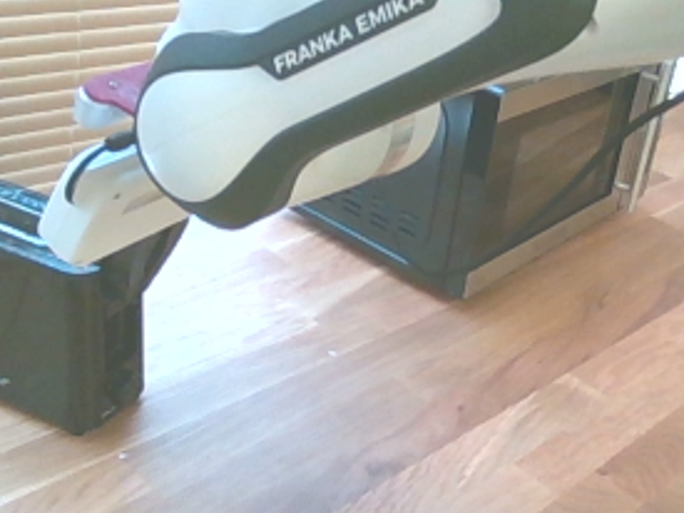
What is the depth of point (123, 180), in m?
0.59
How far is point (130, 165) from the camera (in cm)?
59.8
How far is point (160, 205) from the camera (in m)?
0.65
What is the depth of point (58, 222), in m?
0.60
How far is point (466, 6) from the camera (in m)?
0.40
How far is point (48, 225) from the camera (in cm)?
60.6
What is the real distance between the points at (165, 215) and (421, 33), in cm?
31.8
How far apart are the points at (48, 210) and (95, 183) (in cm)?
4.3
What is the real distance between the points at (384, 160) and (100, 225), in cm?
18.7
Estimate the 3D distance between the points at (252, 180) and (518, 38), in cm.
15.0
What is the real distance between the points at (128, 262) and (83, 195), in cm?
13.6
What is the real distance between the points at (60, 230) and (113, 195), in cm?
4.4
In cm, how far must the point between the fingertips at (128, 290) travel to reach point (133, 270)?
4.0
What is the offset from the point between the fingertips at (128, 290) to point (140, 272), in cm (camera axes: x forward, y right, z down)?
-3.3, 1.9, -1.5
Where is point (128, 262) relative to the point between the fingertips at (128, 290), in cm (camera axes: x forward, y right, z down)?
-3.4, 1.1, -2.3
